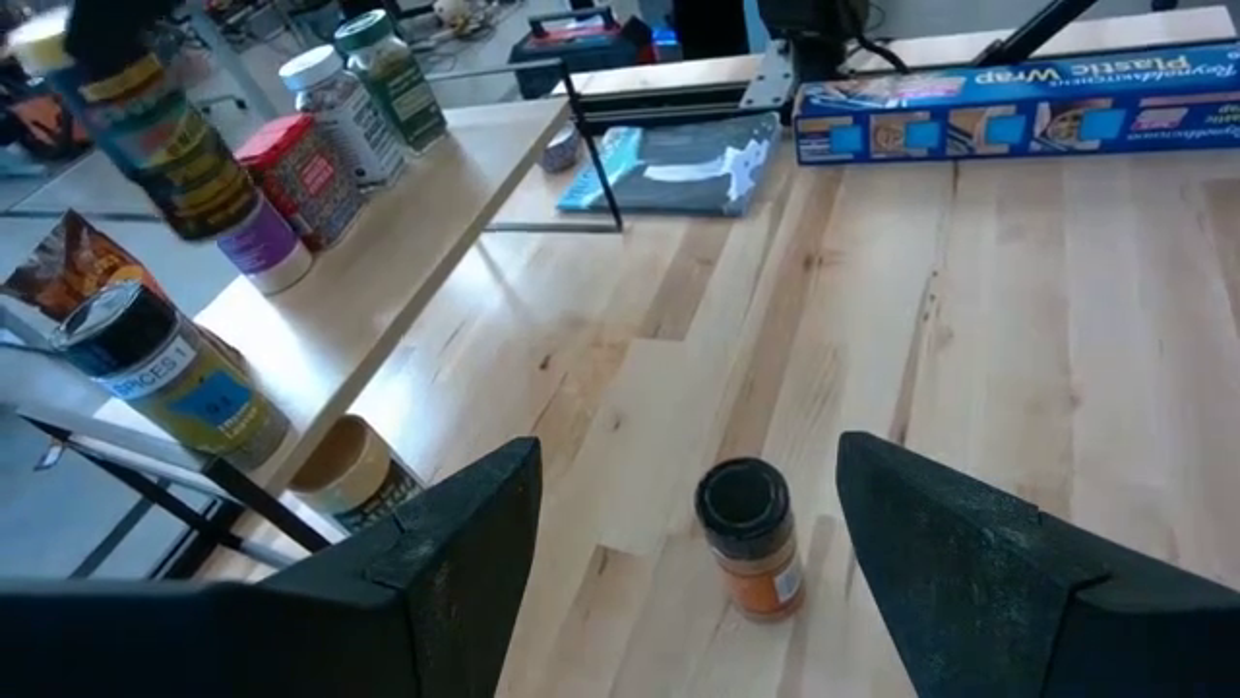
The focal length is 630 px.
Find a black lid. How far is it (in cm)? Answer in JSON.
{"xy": [750, 538], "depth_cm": 28.4}
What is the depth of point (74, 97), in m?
0.278
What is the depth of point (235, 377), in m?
0.319
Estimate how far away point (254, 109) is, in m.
3.535
